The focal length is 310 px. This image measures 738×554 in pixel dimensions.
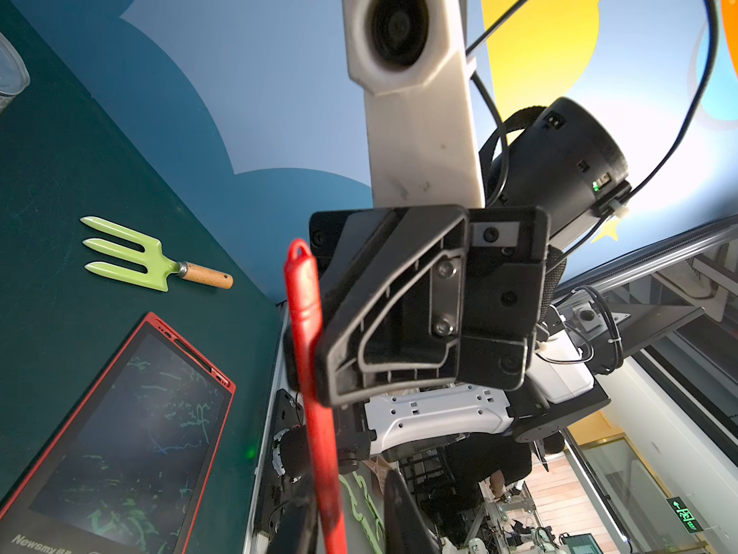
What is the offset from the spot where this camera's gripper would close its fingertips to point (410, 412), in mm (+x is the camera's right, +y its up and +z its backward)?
(55, -97, -277)

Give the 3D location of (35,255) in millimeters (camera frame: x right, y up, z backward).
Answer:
(-289, 17, -253)

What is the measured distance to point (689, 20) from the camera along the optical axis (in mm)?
483

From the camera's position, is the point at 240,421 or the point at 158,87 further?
the point at 158,87

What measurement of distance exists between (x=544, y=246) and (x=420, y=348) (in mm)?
65

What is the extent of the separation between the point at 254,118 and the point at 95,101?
0.199m

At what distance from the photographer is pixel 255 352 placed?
486 millimetres

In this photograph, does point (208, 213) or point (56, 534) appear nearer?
point (56, 534)

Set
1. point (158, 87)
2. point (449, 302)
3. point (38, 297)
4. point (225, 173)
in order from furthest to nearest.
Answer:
1. point (225, 173)
2. point (158, 87)
3. point (38, 297)
4. point (449, 302)

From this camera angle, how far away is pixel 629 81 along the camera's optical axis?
0.516 m

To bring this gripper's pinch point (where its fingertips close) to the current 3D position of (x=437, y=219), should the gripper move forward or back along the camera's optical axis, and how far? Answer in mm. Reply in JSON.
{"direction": "forward", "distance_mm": 25}

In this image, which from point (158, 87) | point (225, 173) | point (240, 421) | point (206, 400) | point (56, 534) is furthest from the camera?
point (225, 173)

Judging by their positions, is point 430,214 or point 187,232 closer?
point 430,214

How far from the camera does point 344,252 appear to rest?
11.1cm

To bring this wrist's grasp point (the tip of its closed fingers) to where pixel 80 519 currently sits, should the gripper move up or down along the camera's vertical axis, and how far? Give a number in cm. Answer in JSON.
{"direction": "down", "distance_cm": 10.8}

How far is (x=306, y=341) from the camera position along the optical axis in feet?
0.237

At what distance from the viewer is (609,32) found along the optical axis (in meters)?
0.480

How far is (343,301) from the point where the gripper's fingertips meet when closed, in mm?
51

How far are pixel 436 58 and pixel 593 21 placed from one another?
0.521 m

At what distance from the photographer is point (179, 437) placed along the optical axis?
0.302 m

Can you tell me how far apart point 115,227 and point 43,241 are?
7.2 centimetres

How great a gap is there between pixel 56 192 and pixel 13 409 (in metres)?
0.200

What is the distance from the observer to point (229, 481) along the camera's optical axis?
337 millimetres

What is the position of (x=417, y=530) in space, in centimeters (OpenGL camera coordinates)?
(1.1, -5.2, -6.4)

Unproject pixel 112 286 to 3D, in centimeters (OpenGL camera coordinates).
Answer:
(-26.6, -1.0, -30.6)

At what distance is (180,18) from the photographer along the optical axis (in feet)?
1.320

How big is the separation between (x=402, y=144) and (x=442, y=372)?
8.6 centimetres
